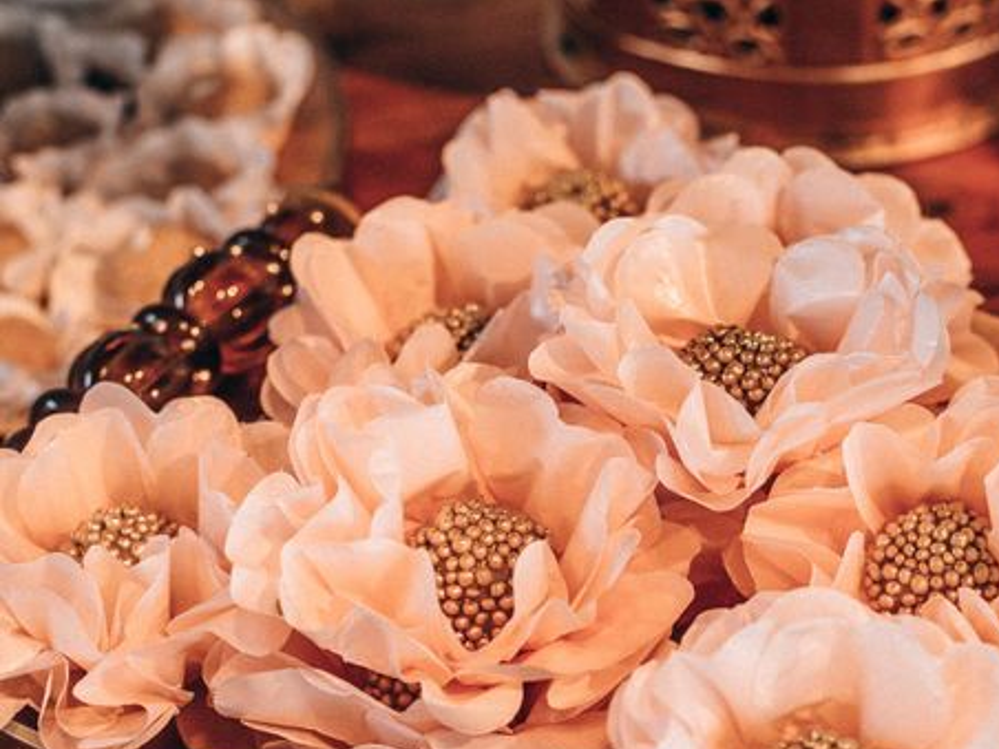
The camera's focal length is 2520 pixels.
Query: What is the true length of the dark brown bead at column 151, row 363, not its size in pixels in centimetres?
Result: 3.1 centimeters
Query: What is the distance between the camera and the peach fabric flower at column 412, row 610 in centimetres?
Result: 44.0 centimeters
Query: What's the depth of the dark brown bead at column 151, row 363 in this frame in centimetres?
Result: 53.3 centimeters
